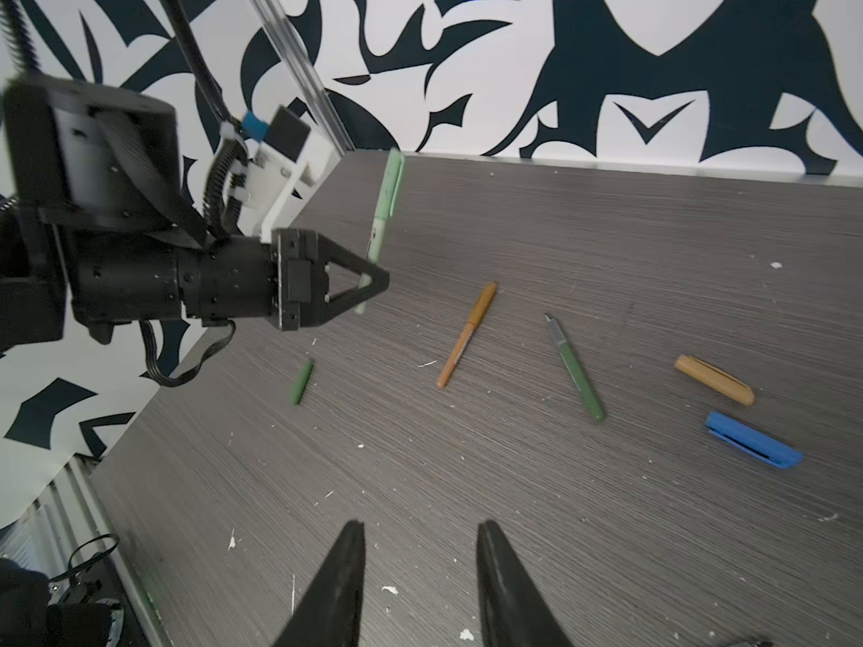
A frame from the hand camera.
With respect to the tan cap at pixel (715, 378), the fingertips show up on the left side of the frame.
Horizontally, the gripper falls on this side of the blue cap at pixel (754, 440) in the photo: left
